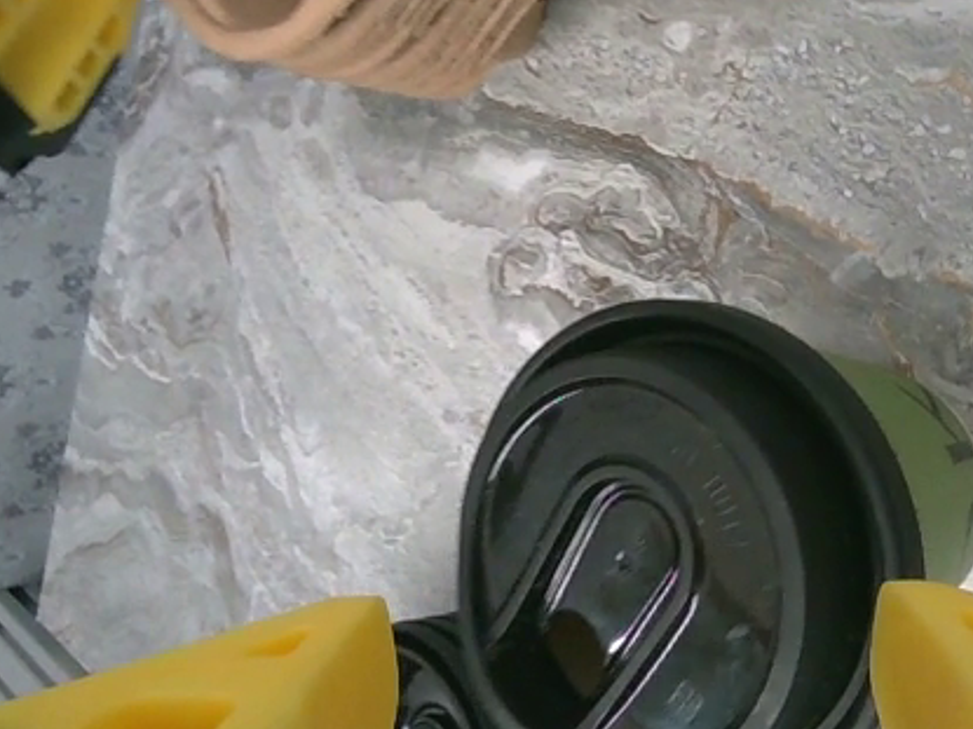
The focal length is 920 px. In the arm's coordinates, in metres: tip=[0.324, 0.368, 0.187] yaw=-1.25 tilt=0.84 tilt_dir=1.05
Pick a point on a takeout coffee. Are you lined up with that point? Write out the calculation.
Takeout coffee: at (690, 542)
Where the gripper would land, going straight down: (829, 567)
Gap right in the image ≈ -0.021 m
Gap up in the image ≈ 0.003 m
Image right, in the arm's axes = (cos(yaw), sin(yaw)) = (cos(-1.25), sin(-1.25)) = (0.315, -0.949)
Image up, in the arm's axes = (-sin(yaw), cos(yaw)) = (0.949, 0.315)
Move = gap right * image right + gap up * image up = -0.021 * (0.315, -0.949) + 0.003 * (0.949, 0.315) = (-0.004, 0.021) m
Target = tip + move = (0.324, 0.368) + (-0.004, 0.021) = (0.320, 0.389) m
Length of the move = sqrt((-0.004)^2 + 0.021^2) = 0.021 m
Lined up (within 0.02 m)? 0.021 >= 0.02, so no
